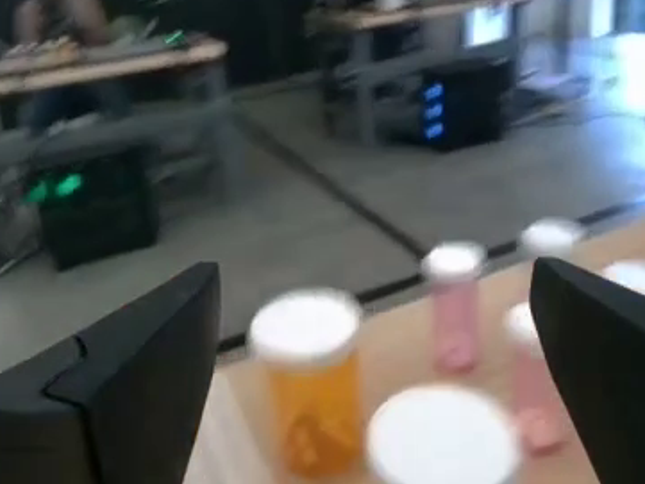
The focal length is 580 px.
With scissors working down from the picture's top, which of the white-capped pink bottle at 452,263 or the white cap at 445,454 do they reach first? The white-capped pink bottle.
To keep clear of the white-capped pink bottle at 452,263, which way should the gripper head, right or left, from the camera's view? Left.
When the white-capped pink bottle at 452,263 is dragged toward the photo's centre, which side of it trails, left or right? Right.
